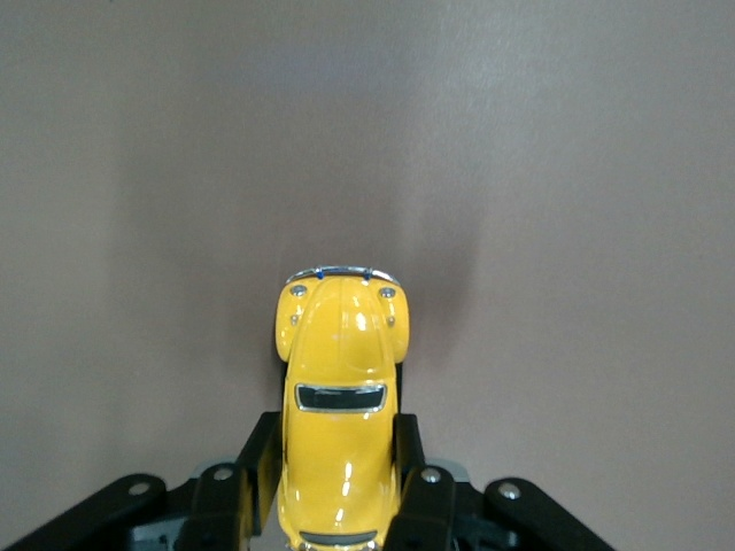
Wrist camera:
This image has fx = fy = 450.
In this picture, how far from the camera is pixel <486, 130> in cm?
16.8
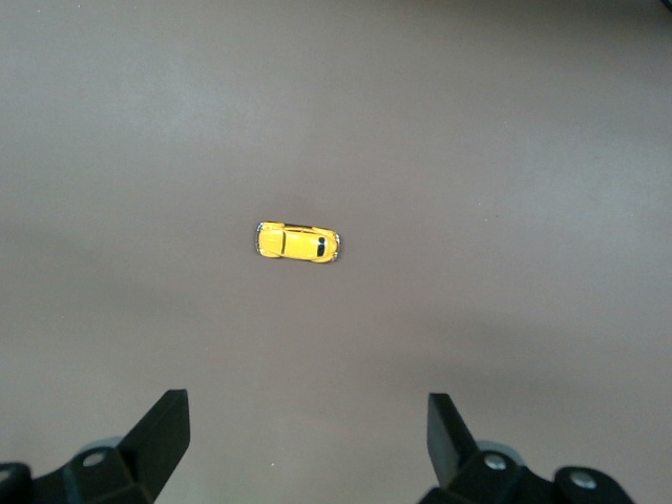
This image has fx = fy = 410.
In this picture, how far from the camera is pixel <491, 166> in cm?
54.5
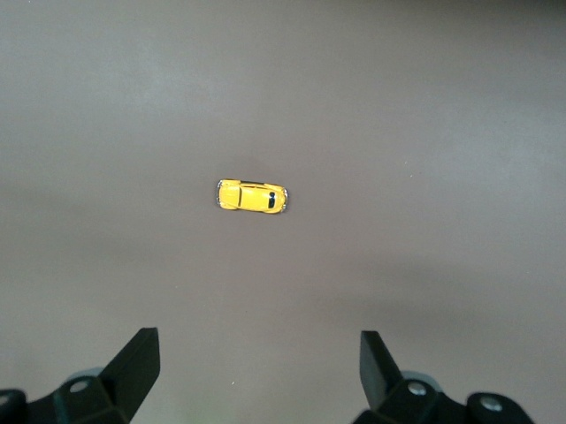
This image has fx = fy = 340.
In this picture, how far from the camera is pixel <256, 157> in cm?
55.5
